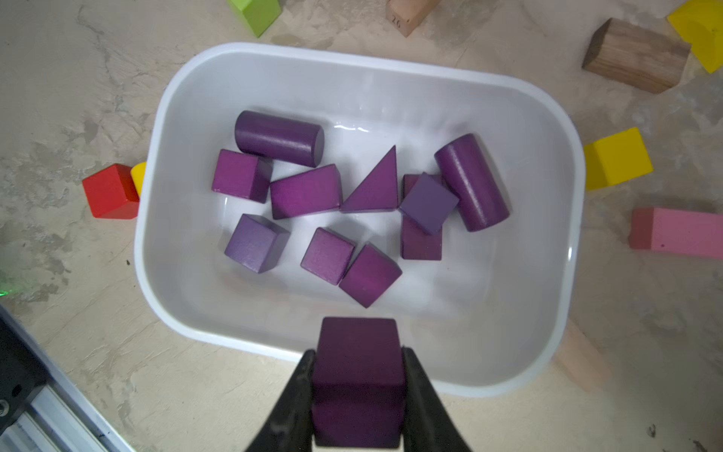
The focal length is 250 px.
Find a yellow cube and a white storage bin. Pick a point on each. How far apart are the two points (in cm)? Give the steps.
Yellow cube: pixel (618, 158), depth ≈ 17.2 cm
White storage bin: pixel (352, 66), depth ≈ 15.3 cm
Offset in the image plane ≈ 18.6 cm
Depth offset = 17.2 - 15.3 = 1.9 cm
Distance = sqrt(offset in the image plane^2 + depth offset^2) = sqrt(18.6^2 + 1.9^2) = 18.7 cm
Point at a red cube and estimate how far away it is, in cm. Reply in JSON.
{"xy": [111, 191], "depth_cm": 19.3}
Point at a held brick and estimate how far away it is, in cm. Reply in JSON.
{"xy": [358, 391], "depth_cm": 7.8}
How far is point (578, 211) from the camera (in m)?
0.137
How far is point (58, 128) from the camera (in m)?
0.230
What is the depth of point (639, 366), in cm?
19.5
